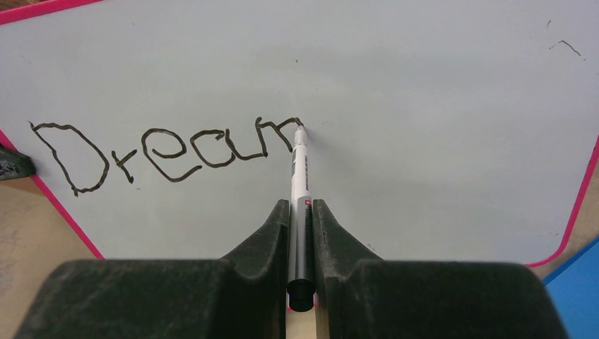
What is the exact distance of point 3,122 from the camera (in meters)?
0.199

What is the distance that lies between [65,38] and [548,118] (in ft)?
1.016

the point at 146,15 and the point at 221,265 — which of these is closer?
the point at 221,265

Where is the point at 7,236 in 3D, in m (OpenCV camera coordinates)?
(-0.409, 0.084, 0.417)

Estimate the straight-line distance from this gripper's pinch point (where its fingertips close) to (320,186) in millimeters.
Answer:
85

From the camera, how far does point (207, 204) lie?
0.783 ft

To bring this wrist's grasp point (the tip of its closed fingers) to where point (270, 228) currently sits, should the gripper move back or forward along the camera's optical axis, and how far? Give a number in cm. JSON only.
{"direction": "back", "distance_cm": 4.6}

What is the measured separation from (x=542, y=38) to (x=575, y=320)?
26.9 centimetres

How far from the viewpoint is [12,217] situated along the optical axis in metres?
0.426

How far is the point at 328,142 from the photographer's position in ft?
0.701

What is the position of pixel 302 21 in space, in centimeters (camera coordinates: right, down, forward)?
(-0.2, -8.7, 17.3)

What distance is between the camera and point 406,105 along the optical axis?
0.658 feet

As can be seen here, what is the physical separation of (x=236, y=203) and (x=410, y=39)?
0.165m

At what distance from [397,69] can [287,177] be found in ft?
0.343

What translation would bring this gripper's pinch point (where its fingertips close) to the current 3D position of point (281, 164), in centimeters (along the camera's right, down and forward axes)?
(-1.6, -2.3, 7.2)

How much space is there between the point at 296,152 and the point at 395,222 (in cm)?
12.1

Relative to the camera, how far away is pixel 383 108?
20.1 centimetres

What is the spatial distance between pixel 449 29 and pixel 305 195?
13.1 centimetres

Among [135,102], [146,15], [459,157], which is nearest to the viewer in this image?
[146,15]

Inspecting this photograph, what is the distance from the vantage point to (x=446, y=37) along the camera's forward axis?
0.589 feet

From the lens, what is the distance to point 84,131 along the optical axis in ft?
0.670

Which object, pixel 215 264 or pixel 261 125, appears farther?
pixel 261 125

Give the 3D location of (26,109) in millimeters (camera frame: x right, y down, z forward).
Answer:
(-179, -42, 195)

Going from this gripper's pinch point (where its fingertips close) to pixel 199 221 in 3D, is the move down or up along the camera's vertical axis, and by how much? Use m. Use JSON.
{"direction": "down", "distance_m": 0.022}

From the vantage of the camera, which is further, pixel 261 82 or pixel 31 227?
pixel 31 227

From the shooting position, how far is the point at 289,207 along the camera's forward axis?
137 millimetres

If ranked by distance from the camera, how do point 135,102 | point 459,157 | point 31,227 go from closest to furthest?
point 135,102 → point 459,157 → point 31,227
